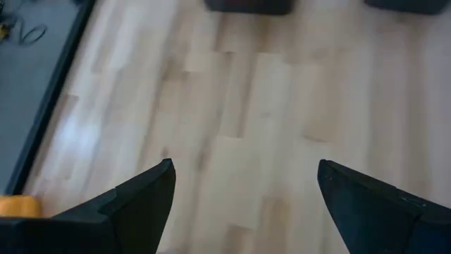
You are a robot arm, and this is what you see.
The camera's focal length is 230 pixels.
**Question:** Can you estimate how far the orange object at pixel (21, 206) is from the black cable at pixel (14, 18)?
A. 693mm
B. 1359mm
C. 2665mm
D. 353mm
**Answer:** C. 2665mm

